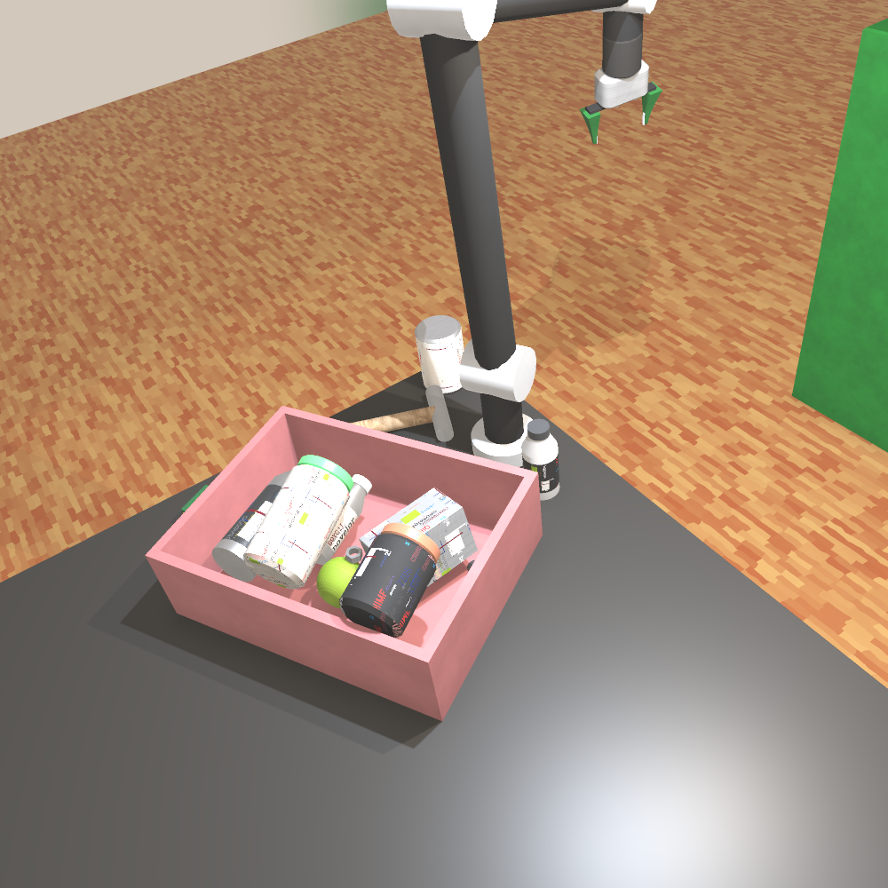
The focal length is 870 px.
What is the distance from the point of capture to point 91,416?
282.8 cm

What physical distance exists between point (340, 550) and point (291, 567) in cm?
18.0

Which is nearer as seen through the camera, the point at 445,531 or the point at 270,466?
the point at 445,531

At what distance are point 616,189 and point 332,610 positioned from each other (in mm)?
2822

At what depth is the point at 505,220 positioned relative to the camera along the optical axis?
3.434 meters

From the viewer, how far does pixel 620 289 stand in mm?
2990

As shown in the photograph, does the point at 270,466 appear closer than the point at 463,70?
No

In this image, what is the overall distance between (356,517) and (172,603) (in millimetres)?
265

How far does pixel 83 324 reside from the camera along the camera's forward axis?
3251mm

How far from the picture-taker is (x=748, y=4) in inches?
192.54

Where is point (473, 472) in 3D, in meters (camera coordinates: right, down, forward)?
(0.039, 0.038, 1.134)

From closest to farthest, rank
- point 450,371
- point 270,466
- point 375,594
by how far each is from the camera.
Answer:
point 375,594
point 270,466
point 450,371

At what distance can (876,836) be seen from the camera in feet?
2.769

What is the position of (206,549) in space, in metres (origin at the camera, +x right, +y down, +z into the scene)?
(-0.317, 0.140, 1.157)

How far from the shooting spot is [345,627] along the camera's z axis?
3.136 feet

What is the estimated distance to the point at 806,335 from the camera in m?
2.332

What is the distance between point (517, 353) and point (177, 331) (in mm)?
2257
